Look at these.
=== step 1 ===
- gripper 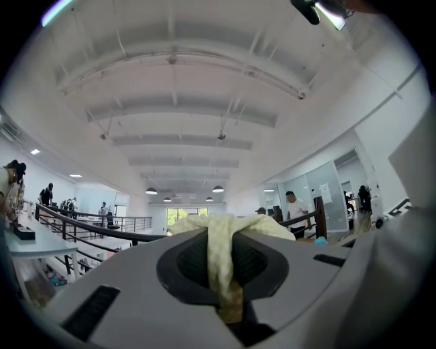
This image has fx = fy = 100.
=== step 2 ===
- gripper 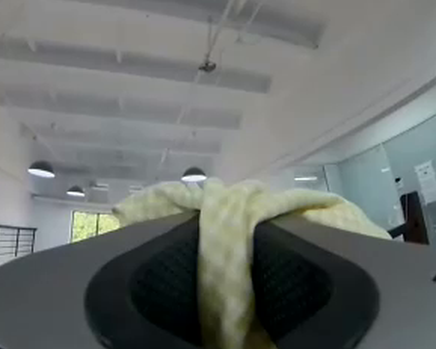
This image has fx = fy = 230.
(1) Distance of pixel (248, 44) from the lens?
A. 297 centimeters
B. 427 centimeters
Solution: A. 297 centimeters
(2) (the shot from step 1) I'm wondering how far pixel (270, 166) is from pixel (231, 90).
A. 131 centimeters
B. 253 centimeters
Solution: B. 253 centimeters
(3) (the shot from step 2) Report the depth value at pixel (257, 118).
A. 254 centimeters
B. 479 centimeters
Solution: B. 479 centimeters
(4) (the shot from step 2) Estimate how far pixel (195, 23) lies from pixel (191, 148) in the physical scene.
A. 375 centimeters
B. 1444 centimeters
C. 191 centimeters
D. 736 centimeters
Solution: A. 375 centimeters
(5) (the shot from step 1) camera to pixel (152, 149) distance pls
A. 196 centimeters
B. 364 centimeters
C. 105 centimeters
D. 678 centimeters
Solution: B. 364 centimeters
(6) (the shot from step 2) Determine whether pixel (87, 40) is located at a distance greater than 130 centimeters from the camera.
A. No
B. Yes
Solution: B. Yes
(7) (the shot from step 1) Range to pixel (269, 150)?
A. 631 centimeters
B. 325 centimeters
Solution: B. 325 centimeters
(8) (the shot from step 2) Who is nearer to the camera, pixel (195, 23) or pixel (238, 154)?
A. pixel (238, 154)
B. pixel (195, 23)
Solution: B. pixel (195, 23)
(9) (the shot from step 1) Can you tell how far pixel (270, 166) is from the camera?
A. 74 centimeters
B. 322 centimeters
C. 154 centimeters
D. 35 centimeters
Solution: B. 322 centimeters
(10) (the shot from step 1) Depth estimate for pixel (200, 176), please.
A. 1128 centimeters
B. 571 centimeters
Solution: B. 571 centimeters
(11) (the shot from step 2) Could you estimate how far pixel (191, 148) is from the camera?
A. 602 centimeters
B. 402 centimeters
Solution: A. 602 centimeters
